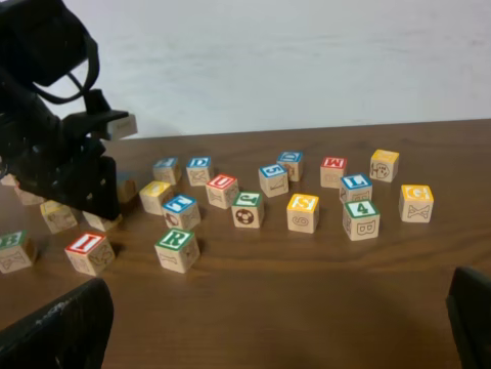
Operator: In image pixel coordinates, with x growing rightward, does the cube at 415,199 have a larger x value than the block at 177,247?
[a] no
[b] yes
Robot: b
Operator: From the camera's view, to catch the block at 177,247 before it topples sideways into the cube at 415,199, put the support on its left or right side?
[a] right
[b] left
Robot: a
